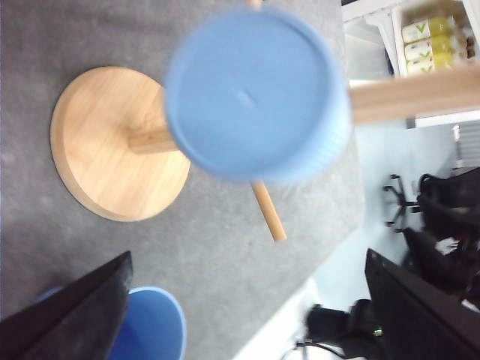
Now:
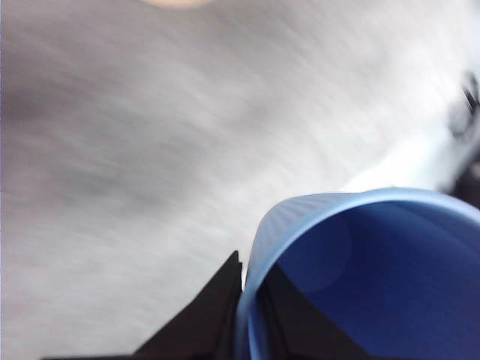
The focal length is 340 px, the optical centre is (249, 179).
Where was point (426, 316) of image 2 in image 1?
out of view
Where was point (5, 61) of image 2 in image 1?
[72, 274]
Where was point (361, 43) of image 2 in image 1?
[285, 209]
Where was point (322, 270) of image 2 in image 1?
out of view
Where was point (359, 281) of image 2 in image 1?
out of view
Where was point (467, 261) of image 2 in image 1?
out of view
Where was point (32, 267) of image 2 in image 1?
out of view
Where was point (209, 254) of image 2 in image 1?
out of view
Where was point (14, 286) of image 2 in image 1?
out of view
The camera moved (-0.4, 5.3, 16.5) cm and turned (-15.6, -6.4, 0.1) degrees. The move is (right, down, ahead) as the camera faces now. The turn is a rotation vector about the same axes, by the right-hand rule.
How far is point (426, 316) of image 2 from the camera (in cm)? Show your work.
Same point in image 1: out of view, so can't triangulate
Depth ≈ 14.3 cm
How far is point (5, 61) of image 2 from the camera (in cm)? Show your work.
Same point in image 1: (72, 274)
Lens distortion: small
With the camera's turn undone = (72, 274) rotated by (15.6, 6.4, -0.1) degrees = (123, 177)
Shift in x = 123 − 5 = 118 px
Pixels from centre = 123 − 249 = -126 px
Depth = (focal length × move right − pixels from centre × move ahead) / shift = (340 × (-0.4) − (-126) × 16.5) / 118 = (-136 − (-2079)) / 118 = 1943 / 118 = 16.5 cm
